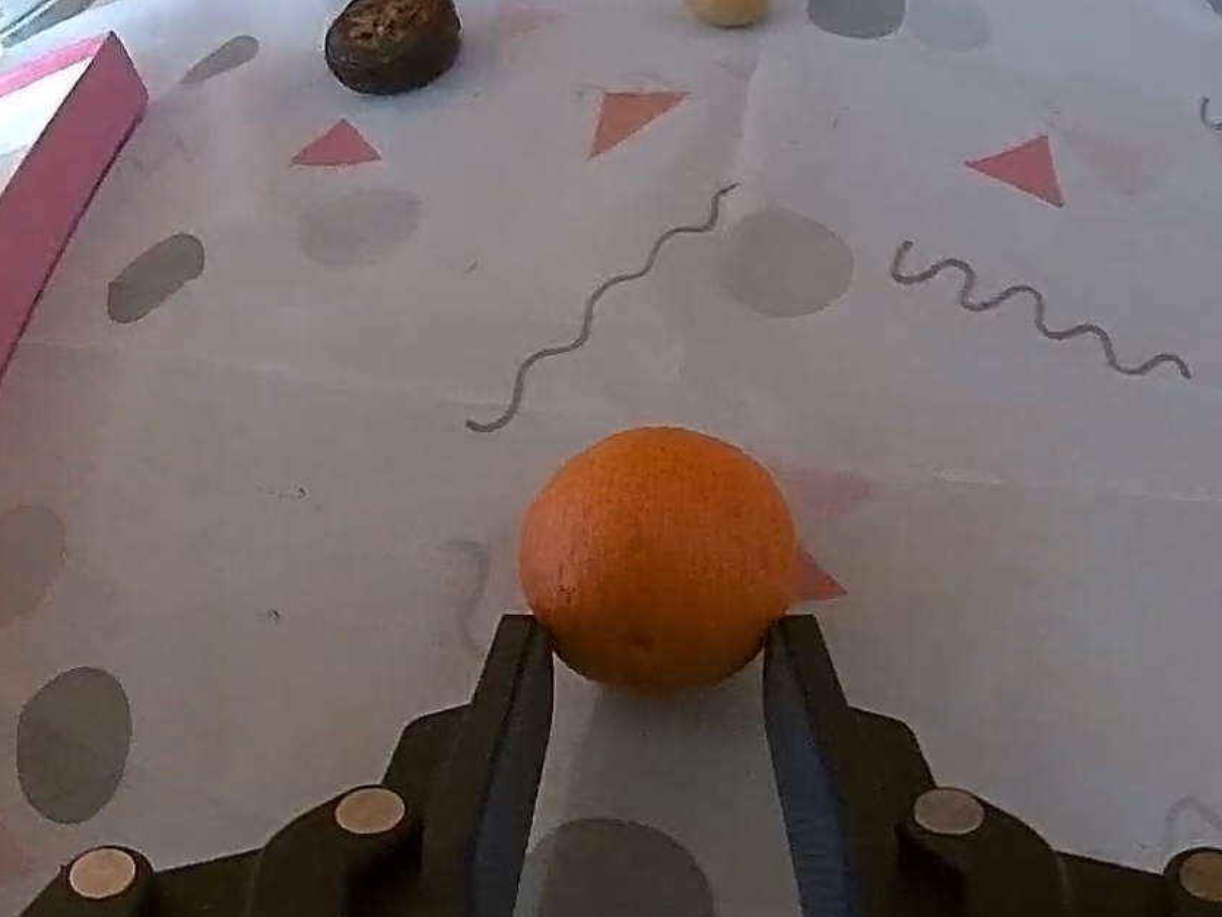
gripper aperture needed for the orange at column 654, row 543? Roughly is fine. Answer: 37 mm
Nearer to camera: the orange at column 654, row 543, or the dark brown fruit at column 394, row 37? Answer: the orange
